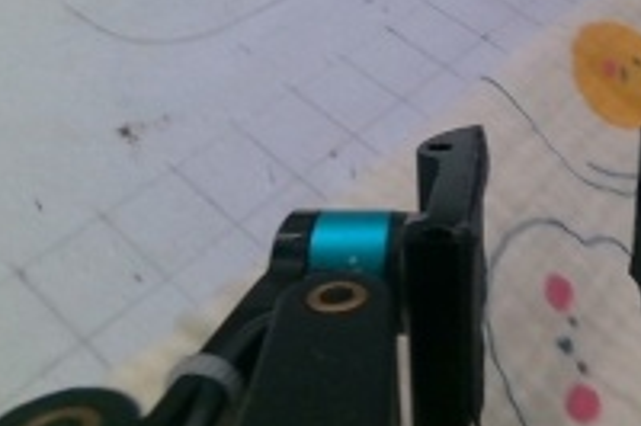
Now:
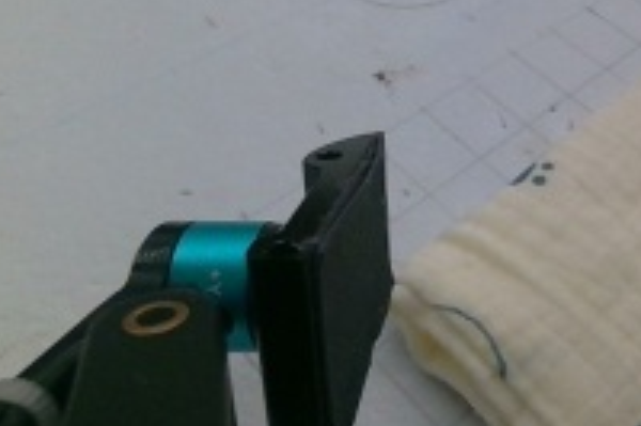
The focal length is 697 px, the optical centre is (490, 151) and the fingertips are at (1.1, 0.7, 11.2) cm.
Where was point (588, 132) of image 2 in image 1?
[374, 175]
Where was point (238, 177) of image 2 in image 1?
out of view
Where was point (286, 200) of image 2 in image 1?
out of view
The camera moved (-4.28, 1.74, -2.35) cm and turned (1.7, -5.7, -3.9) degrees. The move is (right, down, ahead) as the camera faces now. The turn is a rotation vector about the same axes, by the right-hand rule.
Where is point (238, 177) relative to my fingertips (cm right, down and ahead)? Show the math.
In image 1: out of view, so can't triangulate
Estimated depth ≈ 17.9 cm
Right of the camera = (x − centre x) × depth / focal length = (238 − 490) × 17.9 / 697 = -6.5 cm
Down from the camera = (y − centre y) × depth / focal length = (177 − 151) × 17.9 / 697 = 0.7 cm
Offset = (right, down, depth) − fingertips = (-6.5, 0.7, 17.9) − (1.1, 0.7, 11.2) = (-7.6, 0.0, 6.7) cm
Between the fingers? no
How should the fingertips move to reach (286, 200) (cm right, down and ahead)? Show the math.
In image 1: out of view, so can't triangulate
Estimated depth ≈ 17.6 cm
Right of the camera = (x − centre x) × depth / focal length = (286 − 490) × 17.6 / 697 = -5.2 cm
Down from the camera = (y − centre y) × depth / focal length = (200 − 151) × 17.6 / 697 = 1.2 cm
Offset = (right, down, depth) − fingertips = (-5.2, 1.2, 17.6) − (1.1, 0.7, 11.2) = (-6.3, 0.5, 6.4) cm
Between the fingers? no
